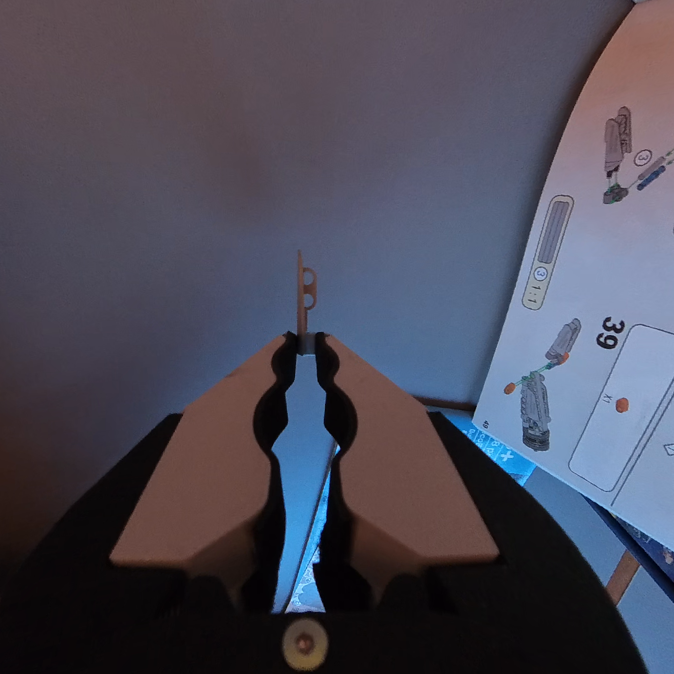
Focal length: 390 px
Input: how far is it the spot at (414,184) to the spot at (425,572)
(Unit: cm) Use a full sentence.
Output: A straight line from the spot at (414,184) to the spot at (425,572) would be 15.1 centimetres long.
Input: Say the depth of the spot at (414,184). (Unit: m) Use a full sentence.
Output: The spot at (414,184) has a depth from the camera of 0.173 metres.
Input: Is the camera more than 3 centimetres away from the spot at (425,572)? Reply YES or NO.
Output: YES
